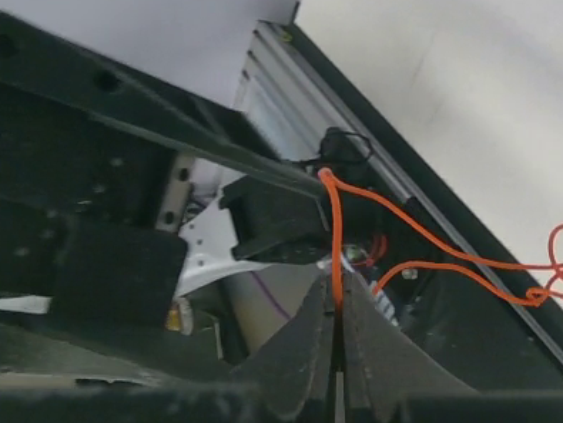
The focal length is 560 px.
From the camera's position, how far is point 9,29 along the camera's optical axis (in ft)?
0.612

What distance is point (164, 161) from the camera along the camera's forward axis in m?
0.229

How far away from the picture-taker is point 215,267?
47.5 centimetres

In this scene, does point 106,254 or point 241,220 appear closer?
point 106,254

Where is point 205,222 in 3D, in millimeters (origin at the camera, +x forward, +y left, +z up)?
(481, 63, -10)

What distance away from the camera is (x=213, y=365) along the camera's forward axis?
0.190 meters

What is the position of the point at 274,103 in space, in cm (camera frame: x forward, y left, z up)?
(69.6, 0.7, 13.4)

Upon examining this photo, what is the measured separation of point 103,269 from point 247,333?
2.110 ft

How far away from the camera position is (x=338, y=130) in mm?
575

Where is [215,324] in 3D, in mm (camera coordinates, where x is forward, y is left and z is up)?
(843, 96, -168)

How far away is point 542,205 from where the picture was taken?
385 mm

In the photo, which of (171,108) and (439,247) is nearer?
(171,108)

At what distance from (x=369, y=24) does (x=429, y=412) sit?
1.779 feet

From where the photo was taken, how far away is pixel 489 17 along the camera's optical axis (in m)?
0.411

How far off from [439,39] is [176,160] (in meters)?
0.310

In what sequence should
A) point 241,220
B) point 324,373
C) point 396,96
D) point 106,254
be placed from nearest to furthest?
point 324,373
point 106,254
point 241,220
point 396,96

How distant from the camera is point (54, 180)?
0.668 feet

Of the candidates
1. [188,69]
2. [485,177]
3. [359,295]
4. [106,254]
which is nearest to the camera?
[359,295]

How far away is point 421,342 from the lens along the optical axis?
1.624 feet

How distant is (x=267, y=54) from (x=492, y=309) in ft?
1.410

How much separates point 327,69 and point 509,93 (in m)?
0.243

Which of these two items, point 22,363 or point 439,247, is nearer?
point 22,363

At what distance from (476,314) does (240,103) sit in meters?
0.460
